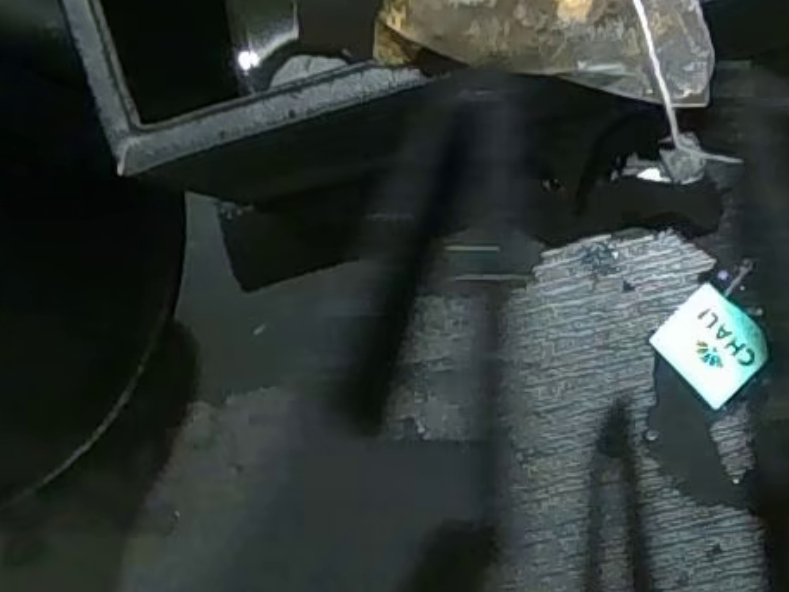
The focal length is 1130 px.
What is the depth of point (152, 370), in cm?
25.1
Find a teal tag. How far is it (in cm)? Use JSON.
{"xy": [712, 347], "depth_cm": 23.1}
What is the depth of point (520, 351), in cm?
24.0
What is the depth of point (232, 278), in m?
0.25
